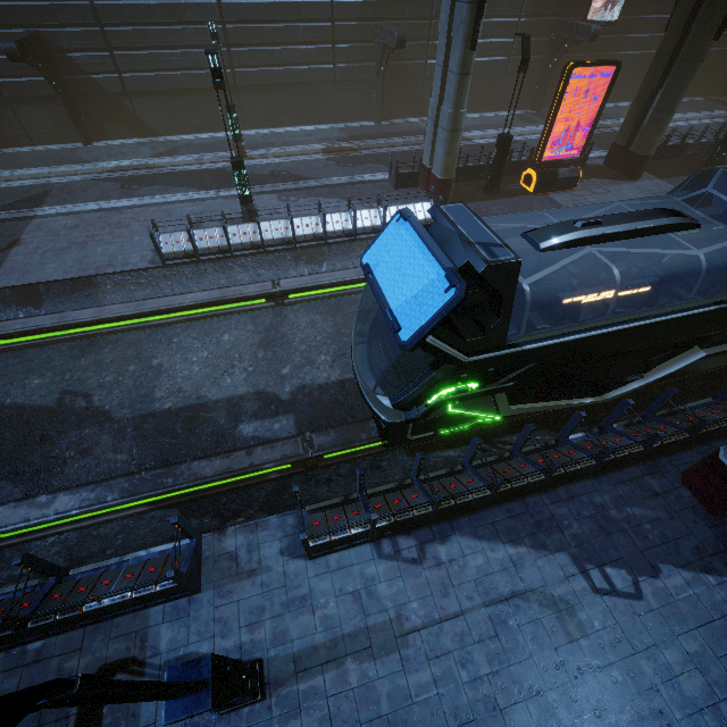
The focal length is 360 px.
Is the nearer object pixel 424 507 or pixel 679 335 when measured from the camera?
pixel 424 507

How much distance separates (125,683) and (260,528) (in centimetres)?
482

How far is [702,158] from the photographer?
819 inches

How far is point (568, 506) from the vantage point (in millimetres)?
7582

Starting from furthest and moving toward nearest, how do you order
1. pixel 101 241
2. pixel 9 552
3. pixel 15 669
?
pixel 101 241
pixel 9 552
pixel 15 669

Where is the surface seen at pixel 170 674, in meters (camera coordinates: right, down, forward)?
(-2.05, 3.30, 3.86)

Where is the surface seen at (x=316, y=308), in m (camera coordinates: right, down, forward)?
(-1.74, -2.03, 13.39)

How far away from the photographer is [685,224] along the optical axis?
6.61m

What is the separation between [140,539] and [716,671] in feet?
35.0

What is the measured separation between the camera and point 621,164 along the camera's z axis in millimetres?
18750

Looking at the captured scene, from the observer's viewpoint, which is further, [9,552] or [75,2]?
[75,2]

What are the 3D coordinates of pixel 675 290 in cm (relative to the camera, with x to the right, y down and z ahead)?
(651, -153, 759)

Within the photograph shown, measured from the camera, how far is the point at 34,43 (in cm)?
1731

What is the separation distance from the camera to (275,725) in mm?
5391

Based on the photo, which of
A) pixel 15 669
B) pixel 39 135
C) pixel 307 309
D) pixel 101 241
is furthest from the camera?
pixel 39 135

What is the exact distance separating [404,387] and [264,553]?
13.6 ft

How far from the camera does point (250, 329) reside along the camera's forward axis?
12594 mm

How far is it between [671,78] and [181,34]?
2400 cm

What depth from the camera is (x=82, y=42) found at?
1859 cm

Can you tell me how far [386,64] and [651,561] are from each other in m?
26.4

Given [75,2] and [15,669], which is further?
[75,2]

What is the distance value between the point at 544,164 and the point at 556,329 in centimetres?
1455

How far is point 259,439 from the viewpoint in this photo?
978 cm
